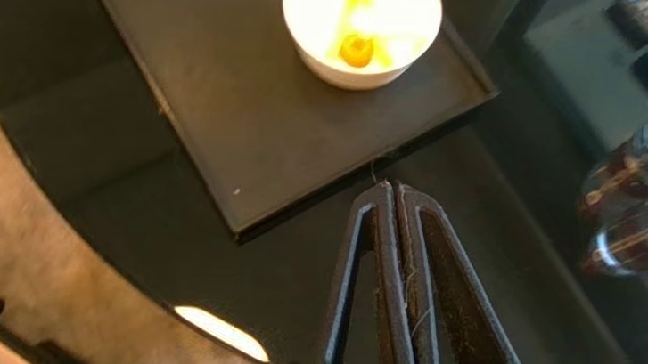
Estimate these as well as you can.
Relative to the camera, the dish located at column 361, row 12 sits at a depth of 19.5 inches.
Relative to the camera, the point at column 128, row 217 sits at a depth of 17.0 inches.
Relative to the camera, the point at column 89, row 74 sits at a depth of 18.5 inches.
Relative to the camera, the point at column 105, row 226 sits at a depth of 16.8 inches.
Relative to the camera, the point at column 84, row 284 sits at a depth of 32.8 inches.
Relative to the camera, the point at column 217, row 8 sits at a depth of 19.5 inches.
